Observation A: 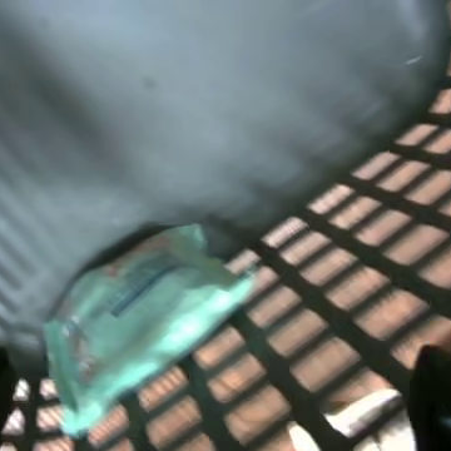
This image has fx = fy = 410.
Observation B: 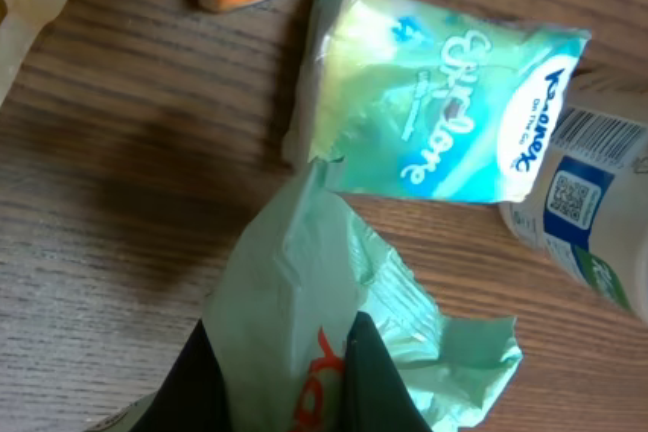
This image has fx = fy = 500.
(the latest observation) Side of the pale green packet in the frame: right.
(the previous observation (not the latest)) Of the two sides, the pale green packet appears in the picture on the left.
